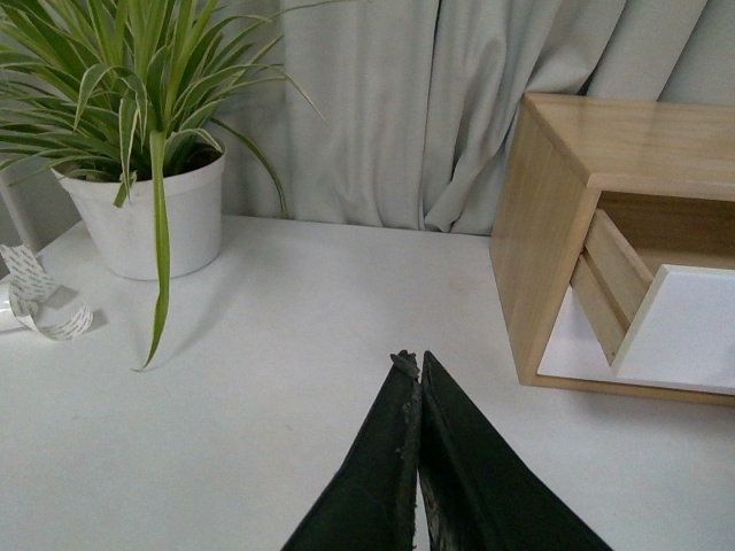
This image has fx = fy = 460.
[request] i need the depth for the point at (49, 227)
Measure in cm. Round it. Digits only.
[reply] 62
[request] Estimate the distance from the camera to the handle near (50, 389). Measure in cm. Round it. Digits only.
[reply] no handle in view
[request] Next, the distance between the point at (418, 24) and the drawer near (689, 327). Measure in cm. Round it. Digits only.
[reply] 41
